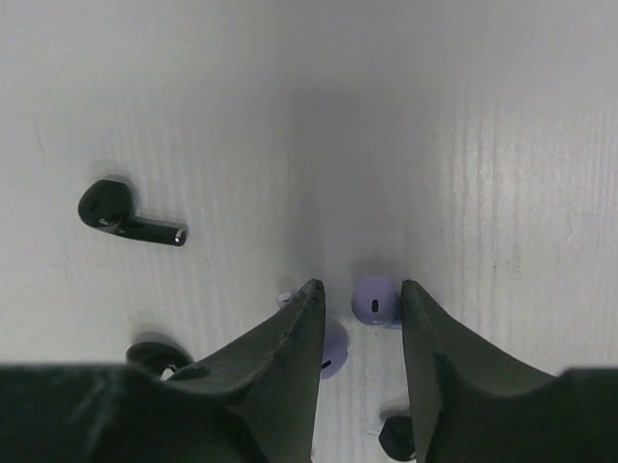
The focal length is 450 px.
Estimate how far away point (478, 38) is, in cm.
13.0
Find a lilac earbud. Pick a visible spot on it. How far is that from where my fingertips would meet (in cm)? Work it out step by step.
Where the fingertips would meet: pixel (363, 290), depth ≈ 14.9 cm
Lilac earbud: pixel (374, 303), depth ≈ 14.6 cm
Ahead = object depth − fingertip depth = 14.6 − 14.9 = -0.3 cm
Right of the fingertips ≈ 0.4 cm
Down from the fingertips ≈ 0.4 cm
Distance = √(ahead² + right² + down²) = √((-0.3)² + 0.4² + 0.4²) = 0.6 cm
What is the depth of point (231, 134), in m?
0.14
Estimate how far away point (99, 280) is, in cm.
15.6
